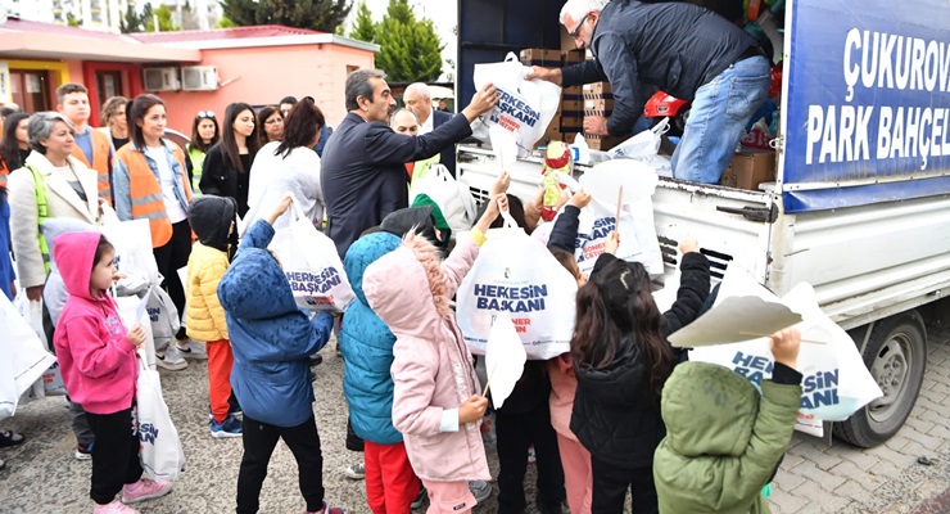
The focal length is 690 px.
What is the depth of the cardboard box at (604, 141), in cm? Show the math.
Edges: (584, 137), (624, 139)
True size ≈ 24.1 cm
Apparent size = sqrt((624 - 584)^2 + (139 - 137)^2) = 40 px
Distance from the camera = focal length * true size / apparent size = 690 * 24.1 / 40 = 415.7 cm
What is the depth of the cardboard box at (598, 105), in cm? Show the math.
Edges: (583, 104), (613, 104)
True size ≈ 17.7 cm
Apparent size = 613 - 583 = 30 px
Distance from the camera = focal length * true size / apparent size = 690 * 17.7 / 30 = 407.1 cm
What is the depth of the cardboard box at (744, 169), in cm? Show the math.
Edges: (722, 176), (775, 176)
True size ≈ 23.9 cm
Apparent size = 775 - 722 = 53 px
Distance from the camera = focal length * true size / apparent size = 690 * 23.9 / 53 = 311.2 cm
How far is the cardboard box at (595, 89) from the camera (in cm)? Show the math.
Edges: (582, 91), (611, 90)
True size ≈ 17.1 cm
Apparent size = sqrt((611 - 582)^2 + (91 - 90)^2) = 29 px
Distance from the camera = focal length * true size / apparent size = 690 * 17.1 / 29 = 406.9 cm
